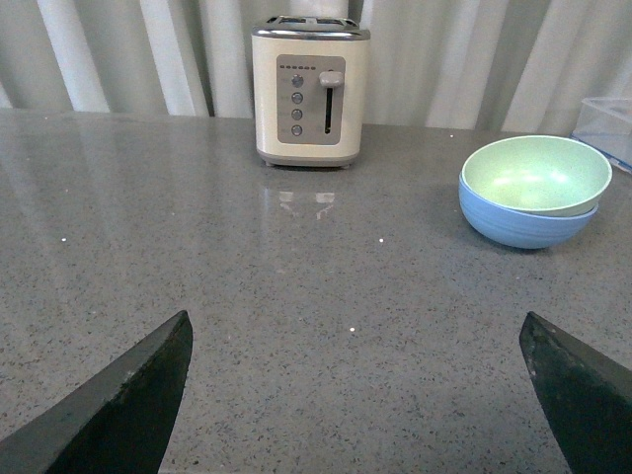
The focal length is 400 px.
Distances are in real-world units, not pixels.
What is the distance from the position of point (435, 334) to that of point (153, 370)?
0.854 feet

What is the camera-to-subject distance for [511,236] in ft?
1.242

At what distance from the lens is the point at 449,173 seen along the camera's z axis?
0.588 meters

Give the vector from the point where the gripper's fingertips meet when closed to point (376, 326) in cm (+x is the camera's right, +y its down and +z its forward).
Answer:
(3.9, 4.4, 20.6)

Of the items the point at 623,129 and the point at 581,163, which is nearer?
the point at 581,163

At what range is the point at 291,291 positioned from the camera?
1.116ft

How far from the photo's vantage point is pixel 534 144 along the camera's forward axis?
430 mm

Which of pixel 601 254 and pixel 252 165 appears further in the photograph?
pixel 252 165

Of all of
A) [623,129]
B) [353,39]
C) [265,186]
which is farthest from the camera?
[623,129]

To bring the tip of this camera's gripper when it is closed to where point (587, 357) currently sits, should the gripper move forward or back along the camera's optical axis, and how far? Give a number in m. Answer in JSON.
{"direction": "back", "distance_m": 0.021}

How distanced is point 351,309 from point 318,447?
0.122m

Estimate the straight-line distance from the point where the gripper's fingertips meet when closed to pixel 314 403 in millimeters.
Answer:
167

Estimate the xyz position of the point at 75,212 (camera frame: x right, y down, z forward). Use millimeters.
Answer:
(-275, -34, 448)

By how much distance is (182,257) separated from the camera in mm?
380

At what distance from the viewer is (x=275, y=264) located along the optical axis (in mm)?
375

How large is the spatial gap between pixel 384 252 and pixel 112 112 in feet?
2.319

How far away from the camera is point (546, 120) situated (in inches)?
30.56

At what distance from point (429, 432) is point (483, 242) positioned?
0.246 metres

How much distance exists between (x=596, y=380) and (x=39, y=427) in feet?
0.327

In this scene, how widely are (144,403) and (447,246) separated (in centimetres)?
37.7

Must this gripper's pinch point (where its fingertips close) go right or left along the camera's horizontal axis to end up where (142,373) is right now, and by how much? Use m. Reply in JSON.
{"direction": "left", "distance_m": 0.042}

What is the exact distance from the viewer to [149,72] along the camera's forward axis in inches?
30.19

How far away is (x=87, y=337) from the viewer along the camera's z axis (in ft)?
0.946

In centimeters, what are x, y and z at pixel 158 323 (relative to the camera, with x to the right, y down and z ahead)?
(-12.1, 6.2, 30.2)

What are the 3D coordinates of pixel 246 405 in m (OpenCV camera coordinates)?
(-0.043, 0.101, 0.245)

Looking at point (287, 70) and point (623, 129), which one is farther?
point (623, 129)

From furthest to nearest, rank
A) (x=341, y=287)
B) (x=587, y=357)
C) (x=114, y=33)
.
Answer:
(x=114, y=33) > (x=341, y=287) > (x=587, y=357)
